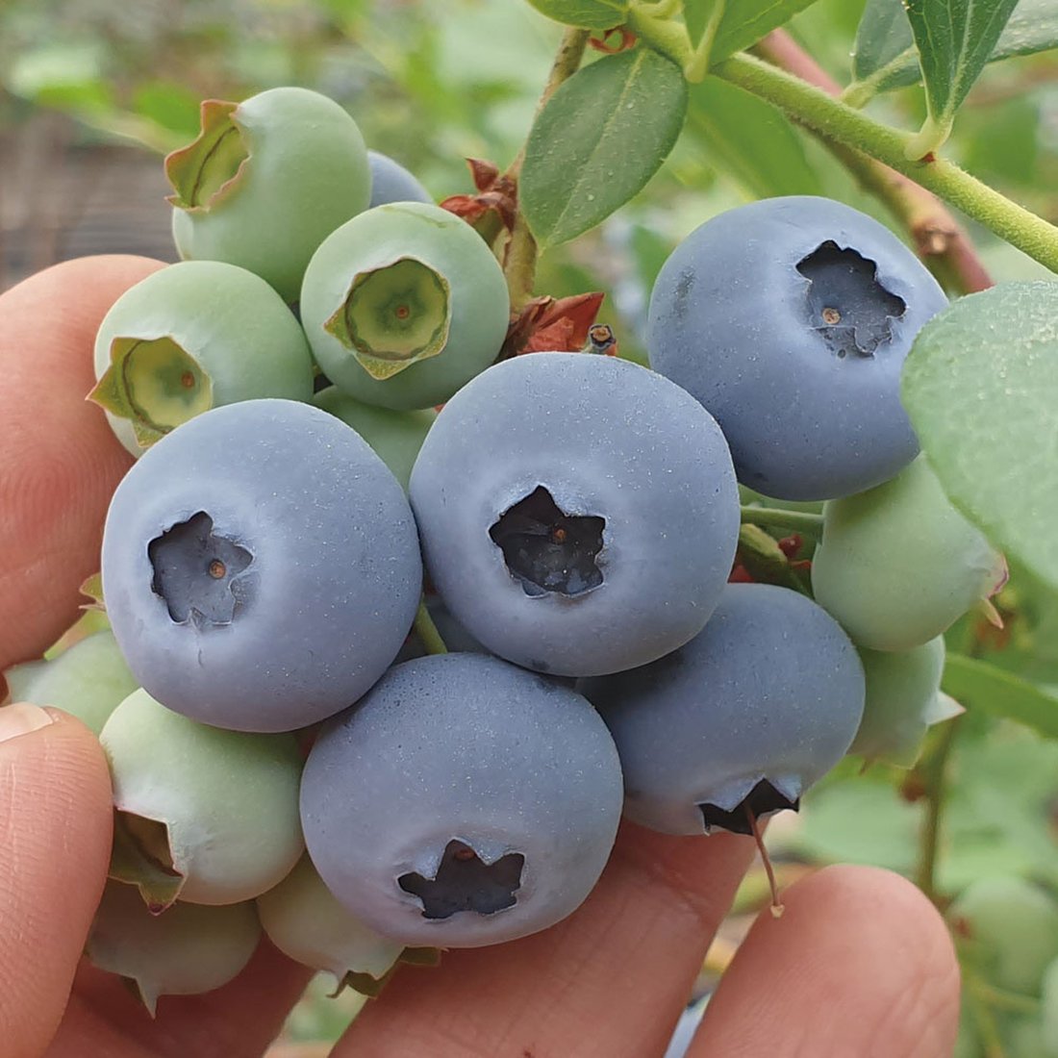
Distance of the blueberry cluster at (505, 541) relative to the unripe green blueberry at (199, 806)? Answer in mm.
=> 27 millimeters
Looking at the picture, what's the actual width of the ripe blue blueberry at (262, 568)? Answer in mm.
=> 20 millimeters
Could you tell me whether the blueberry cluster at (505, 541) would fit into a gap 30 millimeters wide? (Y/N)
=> N
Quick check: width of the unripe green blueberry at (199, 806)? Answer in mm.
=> 13 millimeters
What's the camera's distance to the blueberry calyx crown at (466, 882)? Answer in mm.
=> 121 millimeters
